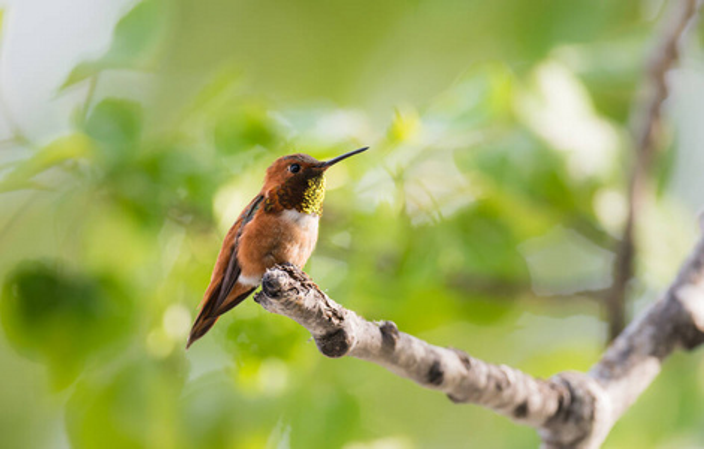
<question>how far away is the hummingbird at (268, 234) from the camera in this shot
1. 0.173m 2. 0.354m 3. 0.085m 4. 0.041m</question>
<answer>2. 0.354m</answer>
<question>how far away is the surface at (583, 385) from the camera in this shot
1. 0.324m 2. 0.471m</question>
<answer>2. 0.471m</answer>
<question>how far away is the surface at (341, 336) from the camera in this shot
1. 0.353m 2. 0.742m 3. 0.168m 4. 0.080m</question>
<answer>1. 0.353m</answer>
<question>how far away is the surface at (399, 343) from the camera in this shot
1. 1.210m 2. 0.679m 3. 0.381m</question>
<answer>3. 0.381m</answer>
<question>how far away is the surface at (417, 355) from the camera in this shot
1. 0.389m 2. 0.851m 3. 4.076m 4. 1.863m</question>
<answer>1. 0.389m</answer>
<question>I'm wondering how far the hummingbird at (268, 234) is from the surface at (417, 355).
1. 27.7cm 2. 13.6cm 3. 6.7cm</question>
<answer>3. 6.7cm</answer>
